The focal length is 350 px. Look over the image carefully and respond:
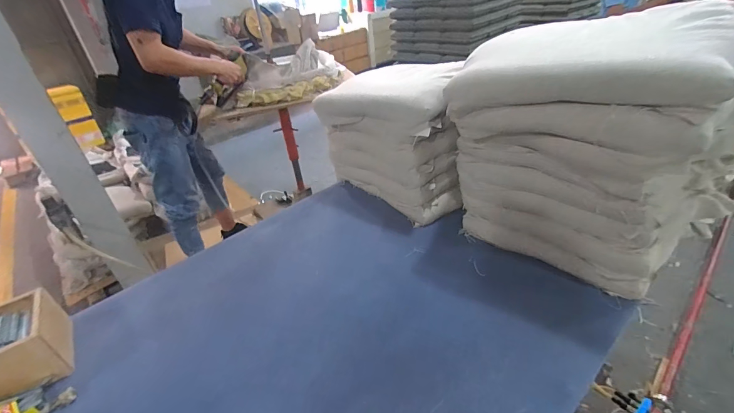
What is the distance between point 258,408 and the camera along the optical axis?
0.65 m

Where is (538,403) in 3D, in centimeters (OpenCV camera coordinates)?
(30.6, 35.3, 63.2)

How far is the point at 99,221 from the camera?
1.43 meters

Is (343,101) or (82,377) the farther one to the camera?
(343,101)

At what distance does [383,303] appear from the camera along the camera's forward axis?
85.6cm

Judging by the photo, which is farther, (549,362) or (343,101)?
(343,101)

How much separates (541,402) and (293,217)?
0.85 m

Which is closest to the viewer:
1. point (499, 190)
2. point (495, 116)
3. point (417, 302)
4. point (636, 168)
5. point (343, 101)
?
point (636, 168)

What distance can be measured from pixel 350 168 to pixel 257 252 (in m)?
0.44

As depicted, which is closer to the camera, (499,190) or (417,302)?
(417,302)

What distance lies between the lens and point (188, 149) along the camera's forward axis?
143.1 cm

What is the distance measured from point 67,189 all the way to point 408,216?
4.029 ft

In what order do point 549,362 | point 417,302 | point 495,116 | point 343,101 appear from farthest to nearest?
point 343,101, point 417,302, point 495,116, point 549,362

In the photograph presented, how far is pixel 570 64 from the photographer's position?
60.7 cm

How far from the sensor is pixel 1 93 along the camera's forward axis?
3.480ft

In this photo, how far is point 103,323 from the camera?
0.91 meters

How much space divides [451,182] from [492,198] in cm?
18.3

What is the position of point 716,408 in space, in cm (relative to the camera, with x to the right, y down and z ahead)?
(126.3, 72.9, 127.7)

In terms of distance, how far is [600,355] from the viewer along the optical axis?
68.2 centimetres

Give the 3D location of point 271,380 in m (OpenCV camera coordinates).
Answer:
(-0.188, 0.342, 0.696)

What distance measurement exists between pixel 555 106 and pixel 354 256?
624 mm

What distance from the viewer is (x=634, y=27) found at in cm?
70.6

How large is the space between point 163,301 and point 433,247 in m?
0.74
